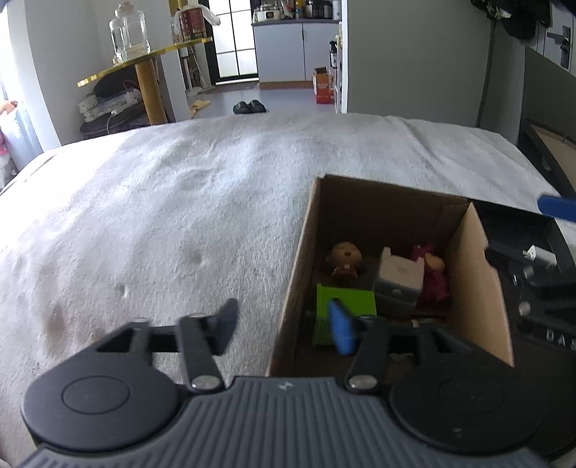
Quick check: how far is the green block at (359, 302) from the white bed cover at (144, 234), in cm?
30.8 cm
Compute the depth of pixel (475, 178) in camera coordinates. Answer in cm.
41.9 cm
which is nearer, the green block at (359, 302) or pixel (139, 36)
the green block at (359, 302)
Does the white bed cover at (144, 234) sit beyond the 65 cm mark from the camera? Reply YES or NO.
NO
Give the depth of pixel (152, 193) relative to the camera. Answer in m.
0.438 m
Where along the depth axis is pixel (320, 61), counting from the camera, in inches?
88.5 in
